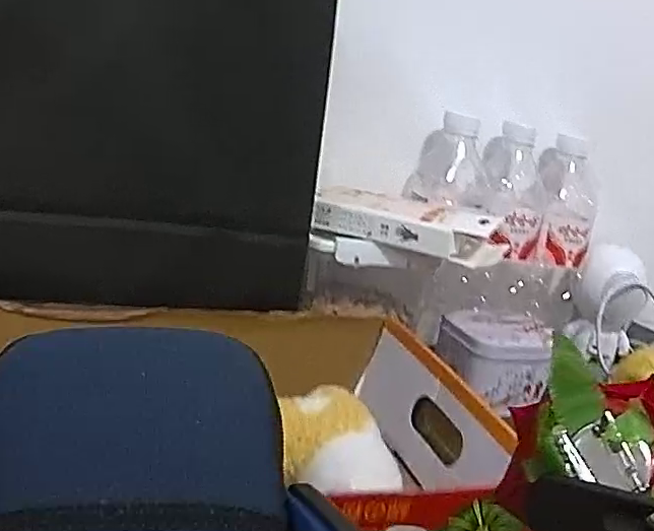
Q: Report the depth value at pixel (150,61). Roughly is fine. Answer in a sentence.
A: Looking through the camera, pixel (150,61) is about 48 cm away.
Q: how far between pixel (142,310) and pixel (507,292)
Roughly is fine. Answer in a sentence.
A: The segment joining pixel (142,310) and pixel (507,292) has a length of 34 cm.
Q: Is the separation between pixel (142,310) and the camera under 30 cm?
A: No.
